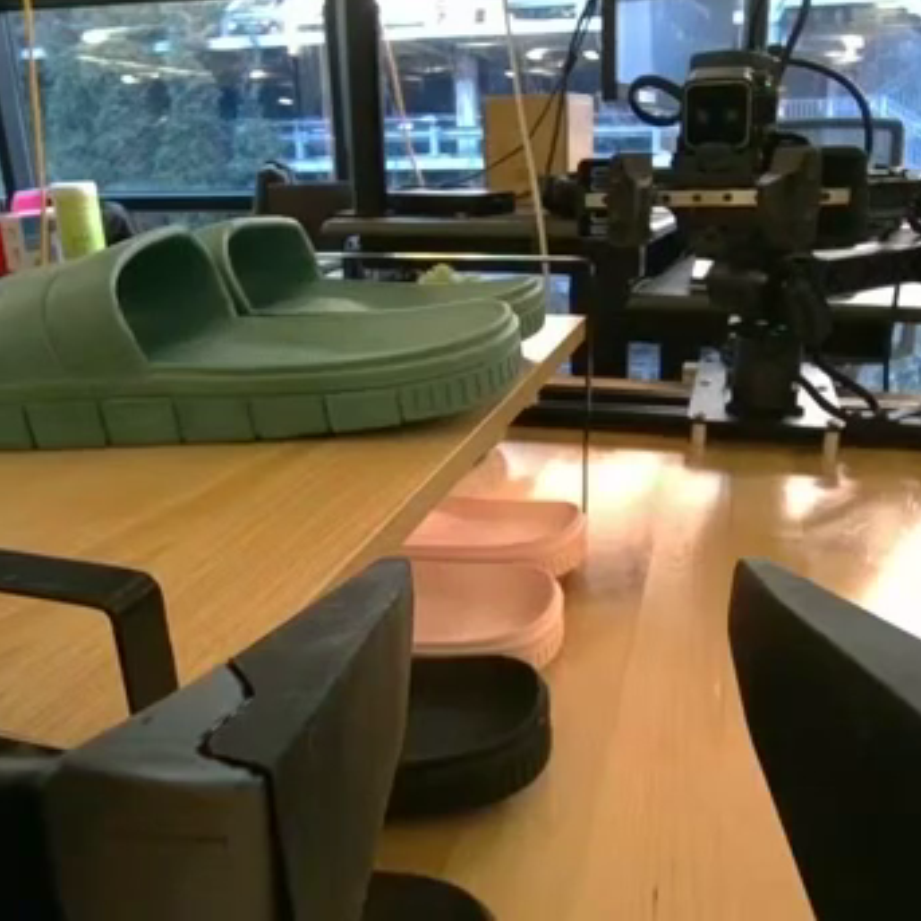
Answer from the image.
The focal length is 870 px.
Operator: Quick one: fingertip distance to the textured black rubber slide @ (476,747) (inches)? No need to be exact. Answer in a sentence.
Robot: The distance from the fingertips to the textured black rubber slide @ (476,747) is 10in.
